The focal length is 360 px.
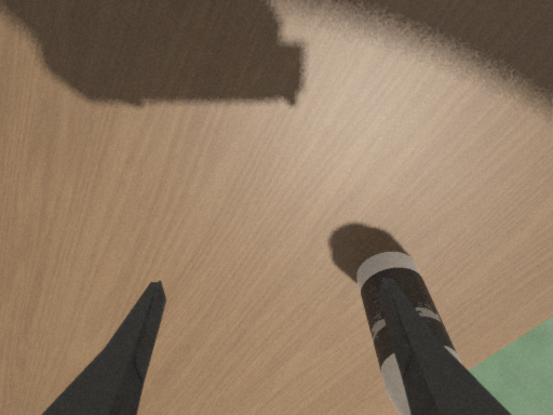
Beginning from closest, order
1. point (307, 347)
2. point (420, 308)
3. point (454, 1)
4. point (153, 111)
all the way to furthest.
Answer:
1. point (454, 1)
2. point (153, 111)
3. point (420, 308)
4. point (307, 347)

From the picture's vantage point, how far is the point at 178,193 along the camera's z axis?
0.22m

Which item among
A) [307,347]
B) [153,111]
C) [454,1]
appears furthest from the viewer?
[307,347]

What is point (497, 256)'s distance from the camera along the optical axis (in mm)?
252

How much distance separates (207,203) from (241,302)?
0.09 m

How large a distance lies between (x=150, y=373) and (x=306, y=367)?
0.466ft

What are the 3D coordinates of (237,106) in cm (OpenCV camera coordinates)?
(-2.0, -5.2, 18.6)

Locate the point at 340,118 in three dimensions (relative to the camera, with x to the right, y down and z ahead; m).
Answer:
(0.034, -0.047, 0.191)

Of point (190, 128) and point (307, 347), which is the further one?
point (307, 347)

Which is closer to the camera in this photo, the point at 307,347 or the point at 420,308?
the point at 420,308

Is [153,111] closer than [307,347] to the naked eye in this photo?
Yes

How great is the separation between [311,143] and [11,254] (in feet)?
0.70

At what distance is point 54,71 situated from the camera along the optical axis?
6.87 inches

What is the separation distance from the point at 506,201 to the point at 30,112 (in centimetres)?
27.4

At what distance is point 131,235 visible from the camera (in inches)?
9.25

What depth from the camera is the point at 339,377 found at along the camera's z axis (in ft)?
1.12

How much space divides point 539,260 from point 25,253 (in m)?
0.35

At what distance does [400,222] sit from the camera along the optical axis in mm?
232

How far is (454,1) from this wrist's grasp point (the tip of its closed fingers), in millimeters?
147

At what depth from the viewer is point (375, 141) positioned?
19.9 cm

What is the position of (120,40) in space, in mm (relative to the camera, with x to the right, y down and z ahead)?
(-72, -77, 167)

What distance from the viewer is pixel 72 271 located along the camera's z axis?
254 mm

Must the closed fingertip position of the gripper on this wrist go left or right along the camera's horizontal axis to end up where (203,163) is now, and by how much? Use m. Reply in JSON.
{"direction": "left", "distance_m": 0.040}

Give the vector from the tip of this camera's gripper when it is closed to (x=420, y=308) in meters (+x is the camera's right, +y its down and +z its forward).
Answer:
(0.084, 0.031, 0.088)

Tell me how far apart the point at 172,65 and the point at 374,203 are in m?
0.14

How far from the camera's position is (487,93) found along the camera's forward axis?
184 mm

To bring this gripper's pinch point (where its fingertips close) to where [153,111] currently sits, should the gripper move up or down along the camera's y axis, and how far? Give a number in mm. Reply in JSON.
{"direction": "up", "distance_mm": 76}
